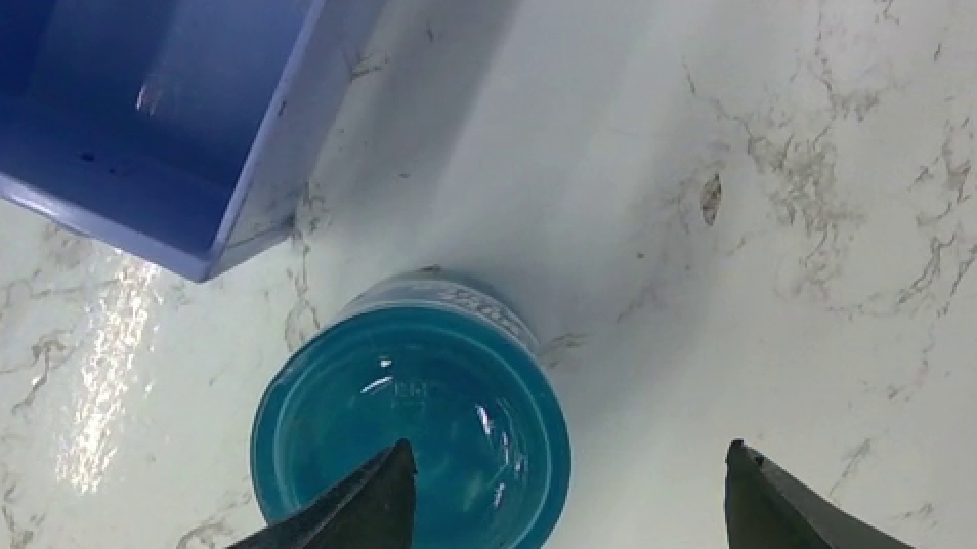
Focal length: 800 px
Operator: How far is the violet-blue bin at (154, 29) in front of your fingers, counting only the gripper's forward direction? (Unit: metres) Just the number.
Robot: 0.112
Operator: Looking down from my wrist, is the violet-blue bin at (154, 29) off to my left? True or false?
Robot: True.
